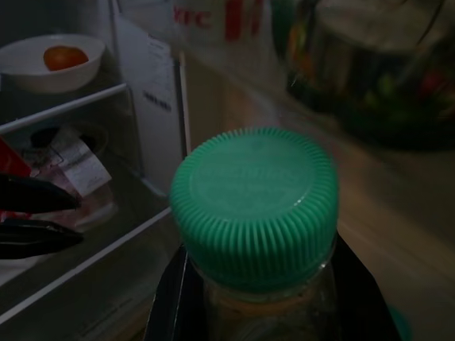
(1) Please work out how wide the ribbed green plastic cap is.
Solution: 0.032 meters
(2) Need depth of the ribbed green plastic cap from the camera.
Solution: 0.060 meters
